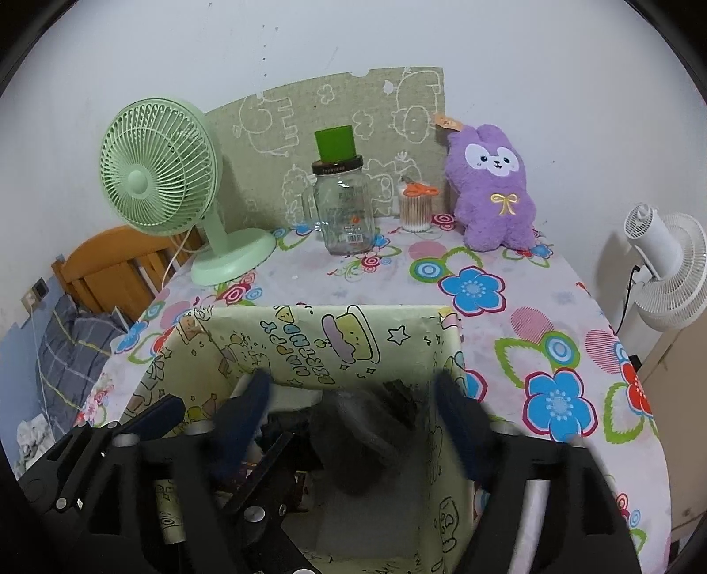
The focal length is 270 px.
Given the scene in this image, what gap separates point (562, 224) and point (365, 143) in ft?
1.484

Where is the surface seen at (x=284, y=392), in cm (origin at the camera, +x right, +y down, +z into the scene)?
(-5.3, 7.2, 20.5)

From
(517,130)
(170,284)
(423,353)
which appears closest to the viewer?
(423,353)

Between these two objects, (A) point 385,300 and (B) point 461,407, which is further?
(A) point 385,300

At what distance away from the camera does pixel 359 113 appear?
1.253 feet

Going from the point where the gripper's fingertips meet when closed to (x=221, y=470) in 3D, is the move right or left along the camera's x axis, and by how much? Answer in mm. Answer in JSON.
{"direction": "left", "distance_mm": 39}

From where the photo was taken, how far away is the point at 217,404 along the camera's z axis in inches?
7.83

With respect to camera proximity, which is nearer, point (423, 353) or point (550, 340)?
point (423, 353)

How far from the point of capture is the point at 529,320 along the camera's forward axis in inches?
9.80

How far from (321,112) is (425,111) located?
178 millimetres

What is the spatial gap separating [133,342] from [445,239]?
52.5cm

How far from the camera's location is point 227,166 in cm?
45.6

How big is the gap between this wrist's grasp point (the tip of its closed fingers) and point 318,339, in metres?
0.054

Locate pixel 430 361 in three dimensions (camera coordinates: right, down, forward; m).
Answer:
(0.051, 0.037, 0.166)

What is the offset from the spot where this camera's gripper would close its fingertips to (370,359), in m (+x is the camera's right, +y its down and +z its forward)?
(0.012, 0.001, 0.048)

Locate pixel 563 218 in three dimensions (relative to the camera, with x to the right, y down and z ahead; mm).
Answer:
(459, -183, 437)

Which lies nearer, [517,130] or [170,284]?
[517,130]

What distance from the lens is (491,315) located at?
26.7 centimetres

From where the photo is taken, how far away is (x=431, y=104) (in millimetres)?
354

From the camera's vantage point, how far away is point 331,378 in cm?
19.6

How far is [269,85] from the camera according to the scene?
350mm

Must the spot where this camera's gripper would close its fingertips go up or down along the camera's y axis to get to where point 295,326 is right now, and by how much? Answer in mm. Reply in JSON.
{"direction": "up", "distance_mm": 21}

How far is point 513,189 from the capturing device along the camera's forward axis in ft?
1.046

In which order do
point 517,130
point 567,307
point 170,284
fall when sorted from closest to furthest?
point 567,307 < point 517,130 < point 170,284

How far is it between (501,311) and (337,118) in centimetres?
39.6

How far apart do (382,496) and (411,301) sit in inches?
8.22

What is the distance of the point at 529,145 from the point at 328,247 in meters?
0.422
